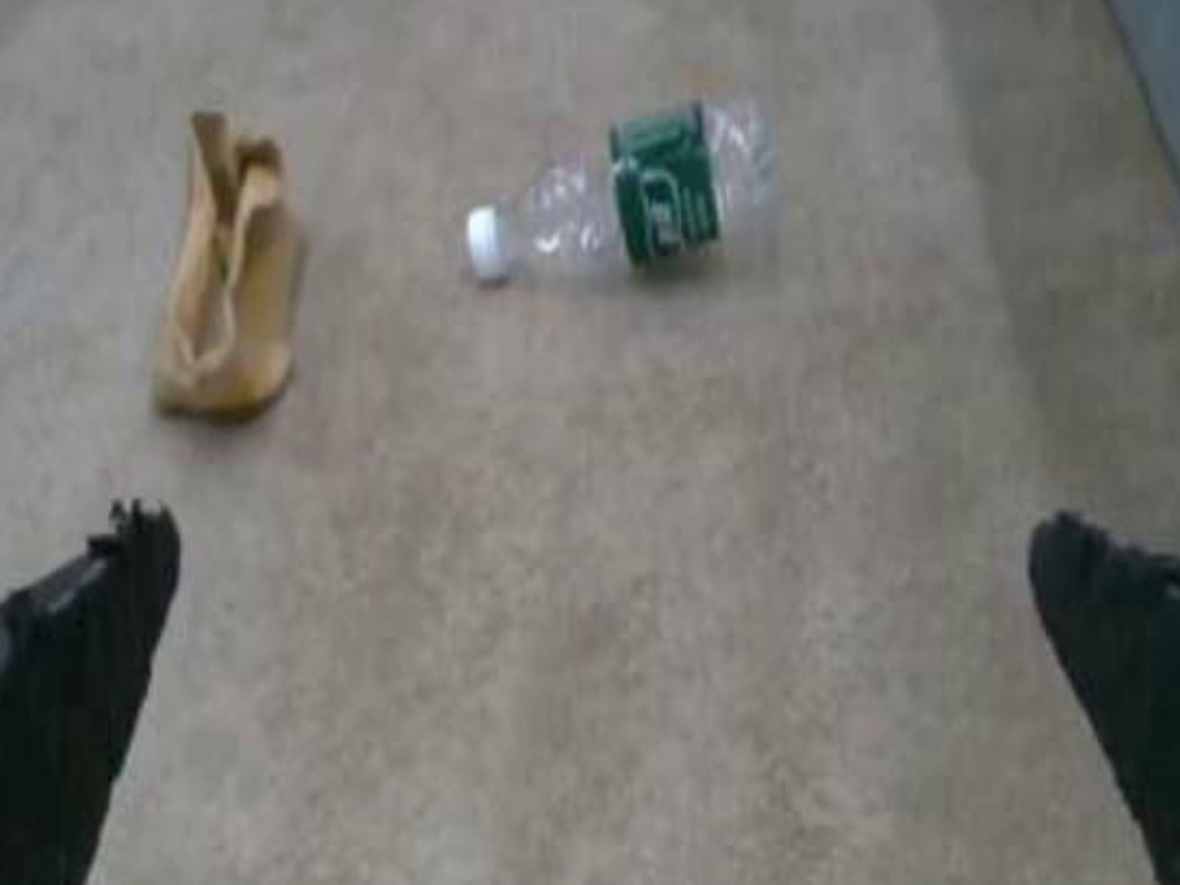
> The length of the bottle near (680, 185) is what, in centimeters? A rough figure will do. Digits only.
18
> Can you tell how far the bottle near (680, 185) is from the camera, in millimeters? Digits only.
586
